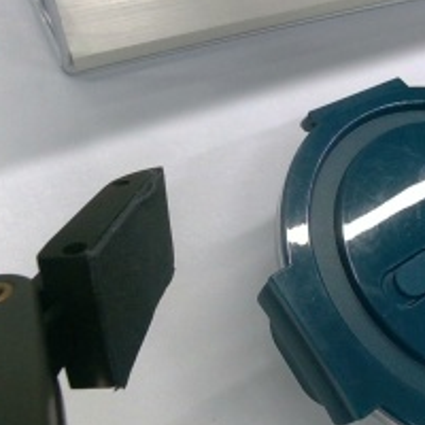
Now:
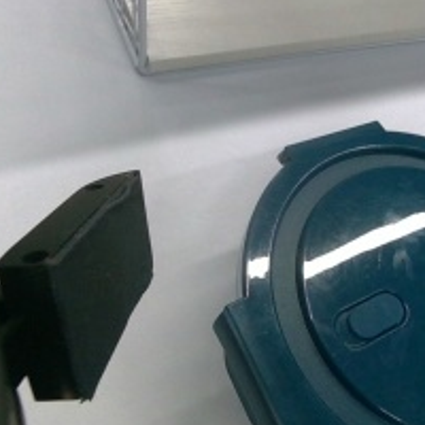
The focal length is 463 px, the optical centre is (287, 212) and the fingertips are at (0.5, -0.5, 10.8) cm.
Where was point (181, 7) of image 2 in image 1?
out of view
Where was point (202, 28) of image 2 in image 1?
[132, 16]
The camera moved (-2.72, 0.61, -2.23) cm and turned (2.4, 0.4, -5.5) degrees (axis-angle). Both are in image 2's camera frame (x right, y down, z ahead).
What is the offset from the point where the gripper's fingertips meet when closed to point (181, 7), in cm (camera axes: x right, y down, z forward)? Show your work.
Match in image 1: out of view, so can't triangulate
Depth: about 29.8 cm
Right of the camera = (x - centre x) * depth / focal length = (181 - 287) * 29.8 / 463 = -6.8 cm
Down from the camera = (y - centre y) * depth / focal length = (7 - 212) * 29.8 / 463 = -13.2 cm
Offset = (right, down, depth) - fingertips = (-6.8, -13.2, 29.8) - (0.5, -0.5, 10.8) = (-7.3, -12.7, 19.0) cm
Is that point where the fingertips would close? no
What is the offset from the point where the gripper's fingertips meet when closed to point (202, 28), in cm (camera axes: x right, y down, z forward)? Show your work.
Match in image 1: (132, 16)
Lens distortion: small
Corrected for the turn = (132, 16) rotated by (-2.4, -0.4, 5.5) degrees = (149, 24)
Shift in x = 149 - 202 = -53 px
Pixels from centre = 149 - 287 = -138 px
Depth = (focal length * move right - pixels from centre * move ahead) / shift = (463 * (-2.72) - (-138) * (-2.23)) / (-53) = (-1259.36 - 307.74) / (-53) = -1567.1 / (-53) = 29.6 cm
Right of the camera = (x - centre x) * depth / focal length = (202 - 287) * 29.6 / 463 = -5.4 cm
Down from the camera = (y - centre y) * depth / focal length = (28 - 212) * 29.6 / 463 = -11.8 cm
Offset = (right, down, depth) - fingertips = (-5.4, -11.8, 29.6) - (0.5, -0.5, 10.8) = (-5.9, -11.3, 18.8) cm
Is that point where the fingertips would close? no
